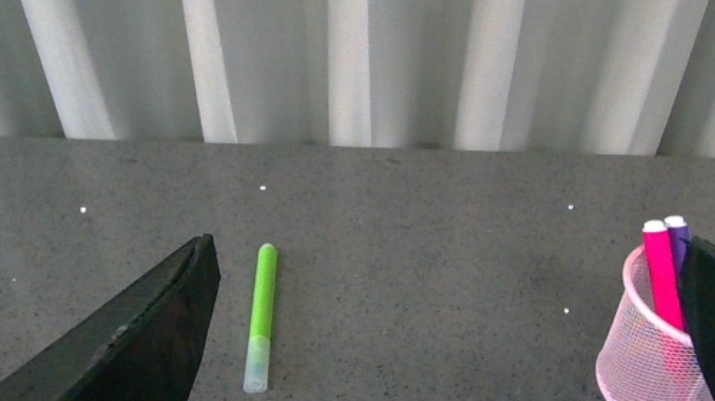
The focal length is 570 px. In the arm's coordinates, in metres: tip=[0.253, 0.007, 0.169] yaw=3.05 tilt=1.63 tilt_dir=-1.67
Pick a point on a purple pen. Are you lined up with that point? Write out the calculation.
Purple pen: pixel (675, 225)
Spot straight below the gripper: below the image
Error right in the image ≈ 0.172 m
Error up in the image ≈ 0.208 m
Image right, in the arm's axes = (cos(yaw), sin(yaw)) = (cos(3.05), sin(3.05)) = (-0.996, 0.091)
Image up, in the arm's axes = (-sin(yaw), cos(yaw)) = (-0.091, -0.996)
Move = error right × image right + error up × image up = 0.172 × (-0.996, 0.091) + 0.208 × (-0.091, -0.996) = (-0.190, -0.192) m
New position = tip + move = (0.253, 0.007) + (-0.190, -0.192) = (0.063, -0.185) m
Distance to move = √((-0.190)² + (-0.192)²) = 0.270 m
Lined up (within 0.02 m)? 0.270 ≥ 0.02, so no
